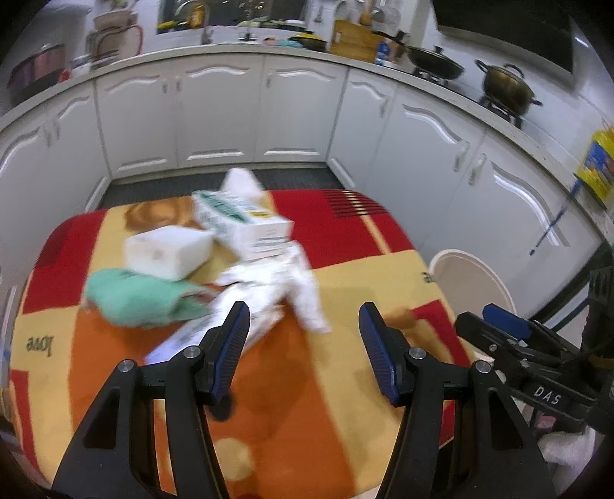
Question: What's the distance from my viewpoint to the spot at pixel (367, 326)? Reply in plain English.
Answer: About 10.3 cm from the camera.

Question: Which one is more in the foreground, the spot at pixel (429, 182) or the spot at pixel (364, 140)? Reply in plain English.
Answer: That's the spot at pixel (429, 182).

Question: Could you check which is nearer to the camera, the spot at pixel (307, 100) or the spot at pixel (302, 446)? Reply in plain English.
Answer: The spot at pixel (302, 446) is closer.

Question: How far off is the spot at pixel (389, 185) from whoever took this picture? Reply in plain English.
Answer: The spot at pixel (389, 185) sits about 92.4 cm away.

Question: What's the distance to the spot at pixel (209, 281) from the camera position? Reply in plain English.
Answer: It's roughly 22.7 cm from the lens.

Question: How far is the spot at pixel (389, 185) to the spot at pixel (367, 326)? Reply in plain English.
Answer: Somewhere around 93.9 cm.

